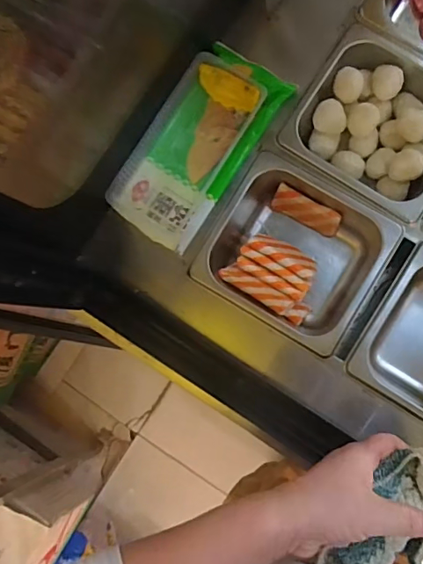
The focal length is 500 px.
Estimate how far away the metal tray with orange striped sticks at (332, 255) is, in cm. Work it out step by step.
Edge pixels: (218, 216), (364, 302)
True span ≈ 18.9 cm
Apparent span = √((364 − 218)² + (302 − 216)²) = 169 px
Depth = focal length × true span / apparent span = 500 × 18.9 / 169 = 55.9 cm
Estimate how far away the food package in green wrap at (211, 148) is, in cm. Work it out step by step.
Edge pixels: (253, 62), (137, 229)
True span ≈ 21.2 cm
Apparent span = √((253 − 137)² + (229 − 62)²) = 203 px
Depth = focal length × true span / apparent span = 500 × 21.2 / 203 = 52.2 cm
